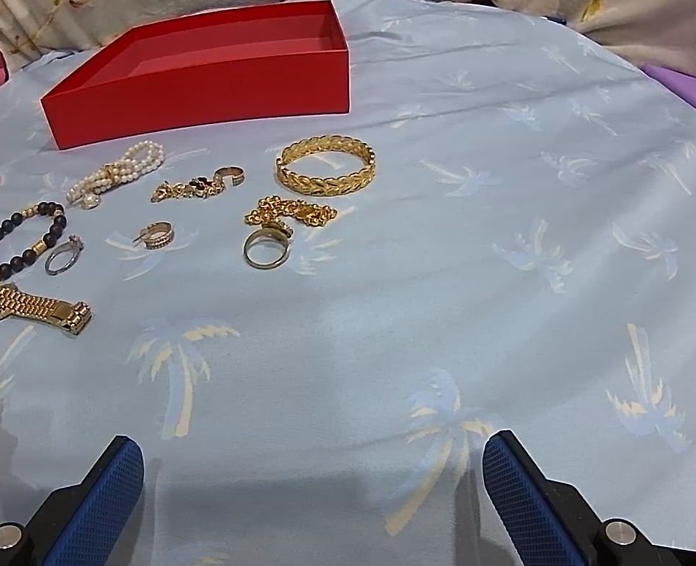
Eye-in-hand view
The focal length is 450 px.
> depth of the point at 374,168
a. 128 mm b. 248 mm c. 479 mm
b
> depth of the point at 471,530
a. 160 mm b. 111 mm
b
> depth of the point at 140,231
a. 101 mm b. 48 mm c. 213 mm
c
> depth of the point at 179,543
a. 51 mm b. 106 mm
b
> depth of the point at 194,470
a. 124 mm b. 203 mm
a
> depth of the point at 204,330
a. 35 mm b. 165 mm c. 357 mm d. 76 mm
b
